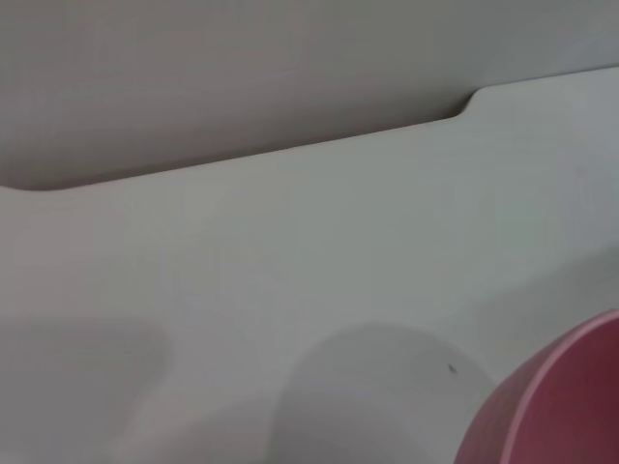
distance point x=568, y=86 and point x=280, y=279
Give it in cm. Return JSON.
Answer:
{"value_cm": 38}
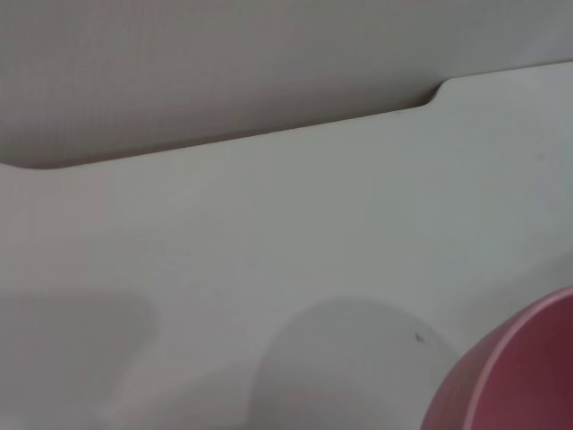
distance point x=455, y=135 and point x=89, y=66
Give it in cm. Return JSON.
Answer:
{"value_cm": 30}
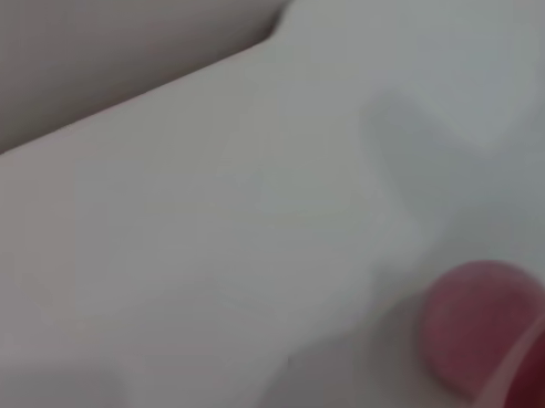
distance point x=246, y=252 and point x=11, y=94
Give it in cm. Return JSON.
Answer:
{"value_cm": 15}
